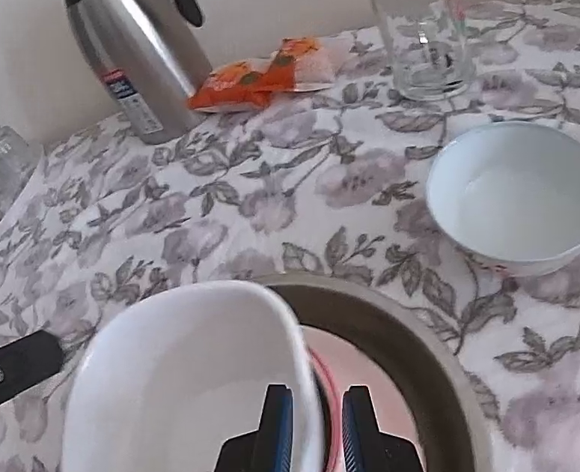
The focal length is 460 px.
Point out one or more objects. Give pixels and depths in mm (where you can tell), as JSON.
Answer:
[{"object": "white bowl", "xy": [180, 409], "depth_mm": 171}, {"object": "glass mug", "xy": [423, 29]}]

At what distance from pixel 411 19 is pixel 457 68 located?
68 millimetres

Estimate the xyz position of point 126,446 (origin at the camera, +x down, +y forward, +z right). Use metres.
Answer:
(0.084, 0.165, -0.068)

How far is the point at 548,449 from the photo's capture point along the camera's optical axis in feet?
0.641

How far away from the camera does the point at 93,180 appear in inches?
22.69

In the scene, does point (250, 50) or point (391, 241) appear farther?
point (250, 50)

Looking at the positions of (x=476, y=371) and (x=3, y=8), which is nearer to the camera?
(x=476, y=371)

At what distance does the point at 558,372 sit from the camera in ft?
0.716

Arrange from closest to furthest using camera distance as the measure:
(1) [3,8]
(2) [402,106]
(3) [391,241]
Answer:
(3) [391,241] < (2) [402,106] < (1) [3,8]

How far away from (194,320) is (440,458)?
0.389 ft

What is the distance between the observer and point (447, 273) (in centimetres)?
28.8

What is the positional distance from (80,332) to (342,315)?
0.282m

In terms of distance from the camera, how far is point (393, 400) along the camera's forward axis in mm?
195

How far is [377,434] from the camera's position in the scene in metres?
0.089

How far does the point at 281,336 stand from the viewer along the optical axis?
161 mm

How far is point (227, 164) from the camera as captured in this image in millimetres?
458

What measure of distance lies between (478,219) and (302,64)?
274mm

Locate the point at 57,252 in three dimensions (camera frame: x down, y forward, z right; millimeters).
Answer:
(15, 499, -277)
